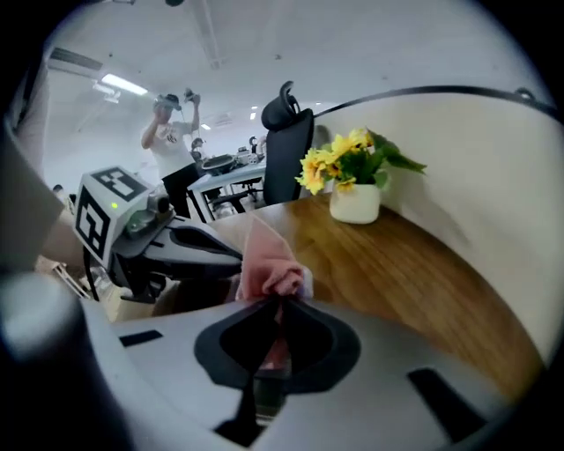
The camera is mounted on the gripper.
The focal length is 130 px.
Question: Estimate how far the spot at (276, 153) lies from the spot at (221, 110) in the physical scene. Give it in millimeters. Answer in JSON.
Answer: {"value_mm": 3863}

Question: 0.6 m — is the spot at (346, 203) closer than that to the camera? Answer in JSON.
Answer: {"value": true}

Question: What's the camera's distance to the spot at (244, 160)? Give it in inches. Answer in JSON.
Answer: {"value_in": 53.2}

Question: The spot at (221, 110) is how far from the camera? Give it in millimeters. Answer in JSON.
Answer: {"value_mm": 2745}

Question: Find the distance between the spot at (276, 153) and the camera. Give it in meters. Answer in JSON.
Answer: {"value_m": 0.643}

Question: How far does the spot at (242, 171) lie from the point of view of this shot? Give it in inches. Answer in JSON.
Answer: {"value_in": 39.8}

